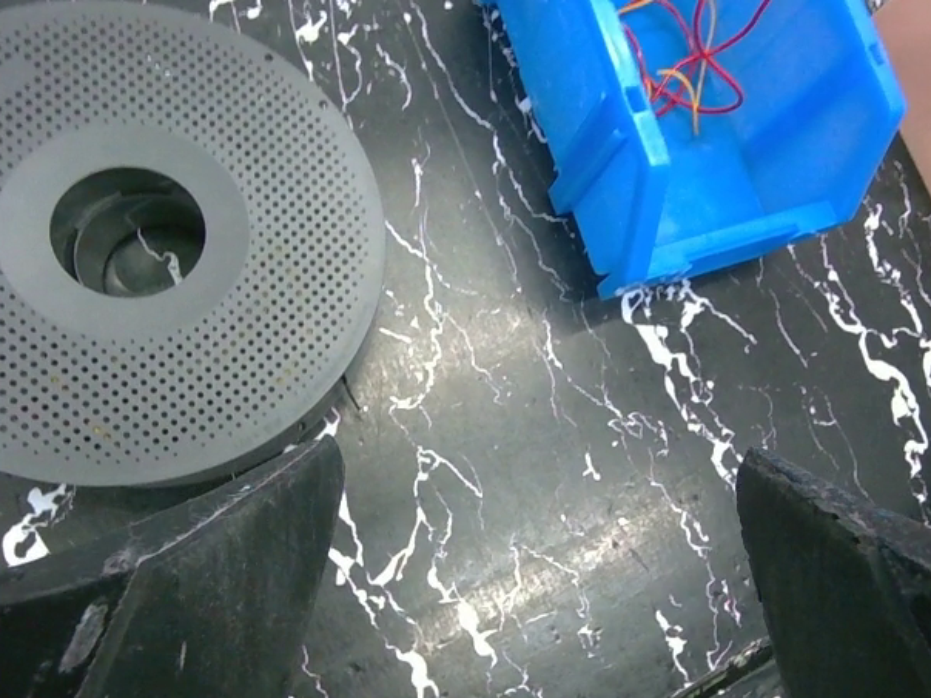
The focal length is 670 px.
**Question:** Using clock directions with 12 straight ahead, is the grey perforated plastic spool seen at (82, 385) nearer 3 o'clock or 9 o'clock for someone behind the camera facing the same way?
**Answer:** 9 o'clock

**Question:** Which half of the photo would a careless crop have to discard to lose the grey perforated plastic spool seen at (82, 385), right or left?
**Answer:** left

